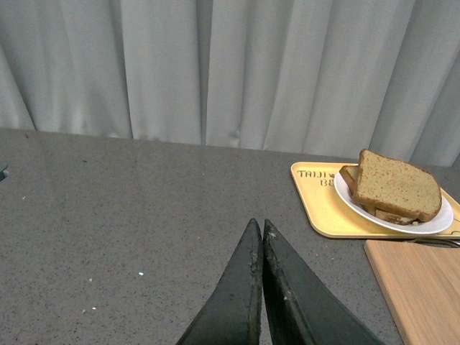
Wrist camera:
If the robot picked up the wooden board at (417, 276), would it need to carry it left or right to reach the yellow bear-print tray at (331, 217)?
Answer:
left
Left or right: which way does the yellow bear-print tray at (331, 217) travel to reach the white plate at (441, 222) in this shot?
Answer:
right
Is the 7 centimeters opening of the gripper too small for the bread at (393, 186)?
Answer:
Yep
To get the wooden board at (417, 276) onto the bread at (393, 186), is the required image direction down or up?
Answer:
up
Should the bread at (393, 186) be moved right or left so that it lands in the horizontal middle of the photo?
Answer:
left
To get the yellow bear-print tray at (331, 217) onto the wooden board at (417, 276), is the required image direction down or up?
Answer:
down
